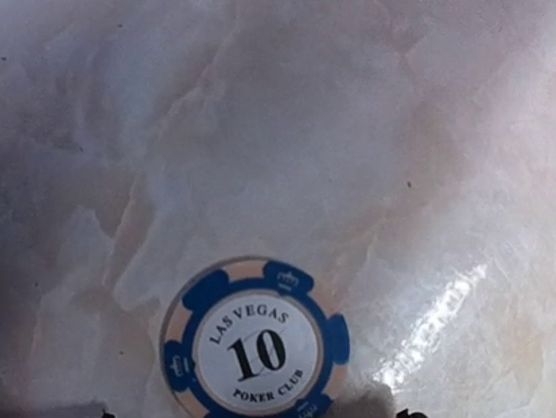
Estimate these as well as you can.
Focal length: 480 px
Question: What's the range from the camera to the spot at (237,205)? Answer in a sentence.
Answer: It's 10 centimetres away.

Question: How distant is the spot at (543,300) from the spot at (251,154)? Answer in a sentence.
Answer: My estimate is 8 centimetres.

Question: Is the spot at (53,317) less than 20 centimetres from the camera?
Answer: yes

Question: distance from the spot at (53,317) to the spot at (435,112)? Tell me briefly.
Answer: Somewhere around 10 centimetres.

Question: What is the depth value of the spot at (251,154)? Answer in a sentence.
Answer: It's 10 centimetres away.

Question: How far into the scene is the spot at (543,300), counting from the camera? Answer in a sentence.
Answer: The spot at (543,300) sits about 11 centimetres away.

